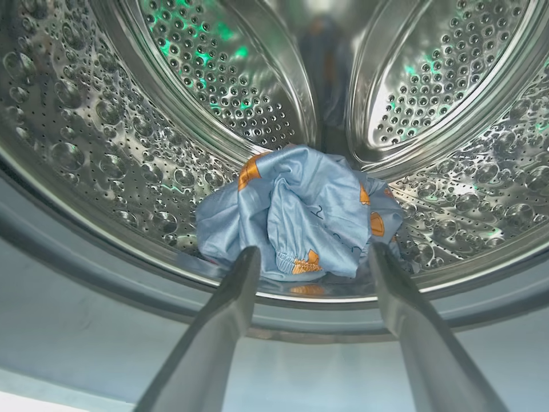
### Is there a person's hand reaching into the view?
No, there is no person's hand in view.

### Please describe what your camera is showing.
A crumpled, shiny light blue cloth with orange patterns lies inside a perforated metal drum, with two gripper fingers reaching towards it.

### Which is the far one, pixel (317,125) or the grey gasket at pixel (56,274)?
pixel (317,125)

### how far away is pixel (269,167) from pixel (392,65)
approximately 25.6 centimetres

### What distance separates the grey gasket at pixel (56,274) from pixel (317,125)?
approximately 33.4 centimetres

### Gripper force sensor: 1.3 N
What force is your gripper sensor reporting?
1.3 N

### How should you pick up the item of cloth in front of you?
Pinch a raised fold and lift gently.

